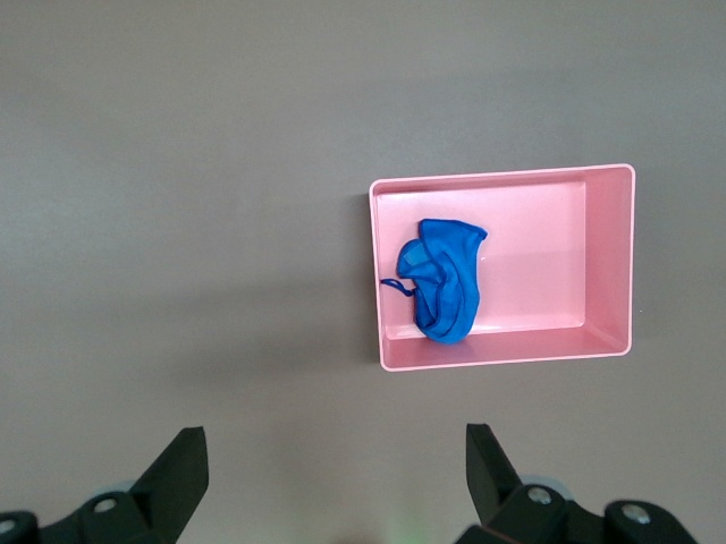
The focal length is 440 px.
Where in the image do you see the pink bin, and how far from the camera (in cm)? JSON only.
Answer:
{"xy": [545, 227], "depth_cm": 63.6}

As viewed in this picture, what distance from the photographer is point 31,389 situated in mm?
677

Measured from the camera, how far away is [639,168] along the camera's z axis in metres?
0.62

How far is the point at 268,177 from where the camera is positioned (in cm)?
62.7

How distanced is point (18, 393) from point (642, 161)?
1.00 meters

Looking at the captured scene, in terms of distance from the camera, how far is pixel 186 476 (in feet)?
0.44

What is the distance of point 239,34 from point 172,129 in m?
0.16

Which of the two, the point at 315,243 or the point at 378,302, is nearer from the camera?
the point at 378,302

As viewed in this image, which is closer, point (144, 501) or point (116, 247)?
point (144, 501)

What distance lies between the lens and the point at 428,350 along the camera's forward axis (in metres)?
0.61

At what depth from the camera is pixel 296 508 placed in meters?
0.71

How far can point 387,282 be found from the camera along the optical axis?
0.65 m

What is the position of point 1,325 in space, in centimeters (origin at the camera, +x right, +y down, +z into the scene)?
(-55.4, 7.9, 66.2)

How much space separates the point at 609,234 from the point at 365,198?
1.095ft

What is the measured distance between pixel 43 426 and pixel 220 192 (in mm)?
472

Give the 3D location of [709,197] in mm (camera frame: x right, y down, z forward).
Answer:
(498, -110, 629)

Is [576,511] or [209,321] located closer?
[576,511]

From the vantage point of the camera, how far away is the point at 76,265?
2.124ft
